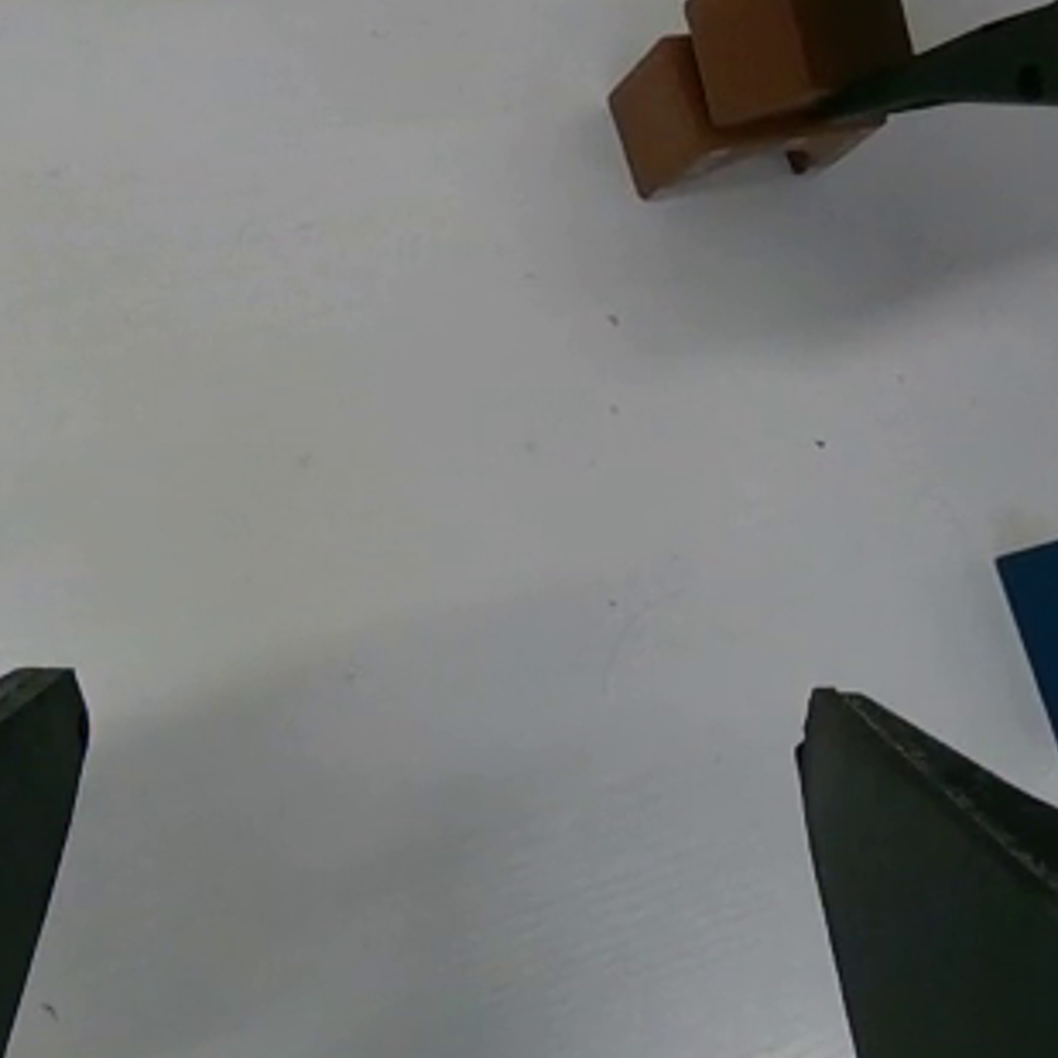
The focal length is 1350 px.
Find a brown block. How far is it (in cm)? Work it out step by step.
Position in the image: (796, 29)
Edge pixels: (699, 57), (902, 6)
Apparent size = √((902 - 699)² + (57 - 6)²) = 209 px
Real size ≈ 4.6 cm
Depth = focal length × real size / apparent size = 1350 × 4.6 / 209 = 29.7 cm
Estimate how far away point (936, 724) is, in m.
0.344
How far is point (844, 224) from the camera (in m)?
0.362
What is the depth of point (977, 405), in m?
0.368
